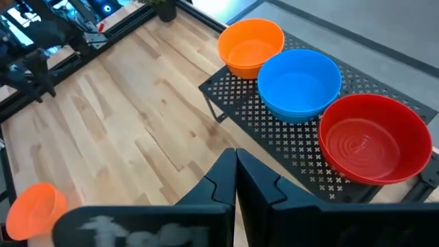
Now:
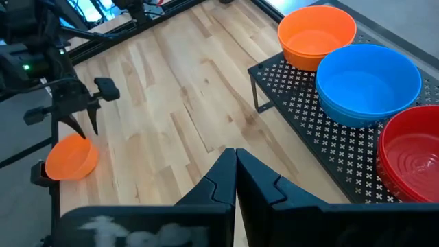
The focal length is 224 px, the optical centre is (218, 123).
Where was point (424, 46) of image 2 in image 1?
[353, 29]
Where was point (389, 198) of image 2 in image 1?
[337, 180]
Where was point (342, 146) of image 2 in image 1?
[293, 142]
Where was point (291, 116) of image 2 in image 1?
[245, 124]
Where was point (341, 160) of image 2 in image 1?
[294, 155]
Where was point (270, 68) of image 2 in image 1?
[218, 82]
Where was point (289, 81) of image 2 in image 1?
[238, 92]
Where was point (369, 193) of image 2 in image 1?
[321, 179]
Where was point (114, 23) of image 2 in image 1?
[56, 59]
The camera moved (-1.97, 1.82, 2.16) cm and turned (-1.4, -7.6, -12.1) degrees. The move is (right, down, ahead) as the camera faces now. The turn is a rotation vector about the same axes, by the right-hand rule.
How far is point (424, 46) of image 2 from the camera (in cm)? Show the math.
Same point in image 1: (353, 29)
Lens distortion: small
Without the rotation = (353, 29) rotated by (1.4, 7.6, 12.1) degrees = (419, 50)
Shift in x = 419 - 424 = -5 px, too small to triangulate
Depth by eye: about 147.3 cm
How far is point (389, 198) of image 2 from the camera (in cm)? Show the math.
Same point in image 1: (337, 180)
Lens distortion: small
Without the rotation = (337, 180) rotated by (1.4, 7.6, 12.1) degrees = (361, 207)
Shift in x = 361 - 389 = -28 px
Pixels from centre = 361 - 218 = 143 px
Depth = (focal length * move right - pixels from centre * move ahead) / shift = (224 * (-1.97) - 143 * 2.16) / (-28) = (-441.28 - 308.88) / (-28) = -750.16 / (-28) = 26.8 cm
